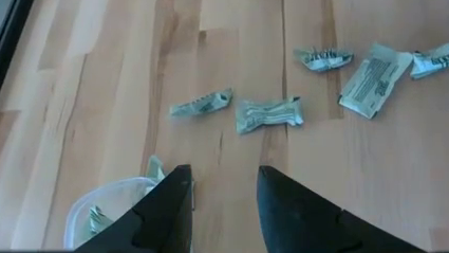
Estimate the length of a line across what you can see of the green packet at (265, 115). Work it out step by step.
Actual size ≈ 5.4 cm
Edges: (236, 117), (301, 113)
Size in the image = √((301 - 236)² + (117 - 113)²) = 65 px
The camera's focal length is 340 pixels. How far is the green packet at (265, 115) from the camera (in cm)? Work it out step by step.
Depth = focal length × actual size / size in the image = 340 × 5.4 / 65 = 28.2 cm
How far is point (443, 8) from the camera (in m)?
0.271
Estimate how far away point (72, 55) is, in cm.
41.4
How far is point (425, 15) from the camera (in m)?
0.275
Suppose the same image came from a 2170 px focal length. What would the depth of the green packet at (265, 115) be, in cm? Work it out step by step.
Depth = focal length × actual size / size in the image = 2170 × 5.4 / 65 = 180.3 cm
